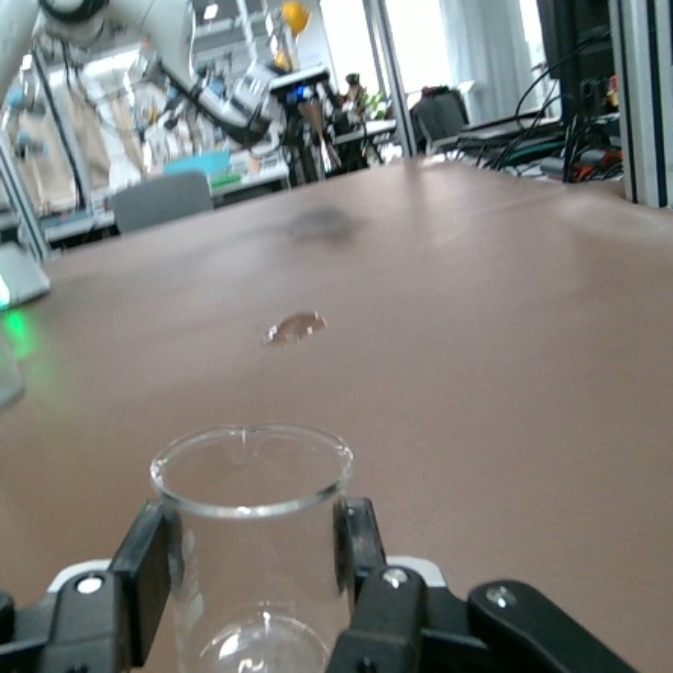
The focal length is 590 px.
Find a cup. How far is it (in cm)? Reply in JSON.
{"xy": [252, 491], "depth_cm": 16.5}
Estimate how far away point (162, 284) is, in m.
1.000
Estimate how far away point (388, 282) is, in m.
0.680
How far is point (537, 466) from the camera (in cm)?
31.0
